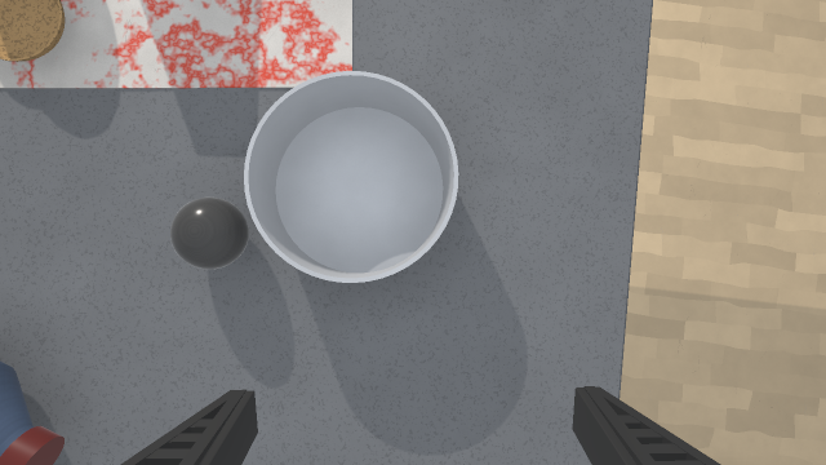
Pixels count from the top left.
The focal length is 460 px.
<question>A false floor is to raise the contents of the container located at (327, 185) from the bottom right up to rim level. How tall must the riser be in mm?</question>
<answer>46 mm</answer>
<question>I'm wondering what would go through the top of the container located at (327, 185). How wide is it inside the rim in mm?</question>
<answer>111 mm</answer>
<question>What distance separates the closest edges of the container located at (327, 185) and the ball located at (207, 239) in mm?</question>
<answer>13 mm</answer>
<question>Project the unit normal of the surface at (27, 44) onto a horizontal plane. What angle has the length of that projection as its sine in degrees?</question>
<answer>0 degrees</answer>
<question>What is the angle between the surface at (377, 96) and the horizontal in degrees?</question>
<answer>87 degrees</answer>
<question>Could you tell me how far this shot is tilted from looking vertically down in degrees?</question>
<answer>4 degrees</answer>
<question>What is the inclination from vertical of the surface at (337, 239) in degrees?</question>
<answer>90 degrees</answer>
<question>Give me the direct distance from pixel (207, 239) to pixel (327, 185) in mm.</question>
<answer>79 mm</answer>
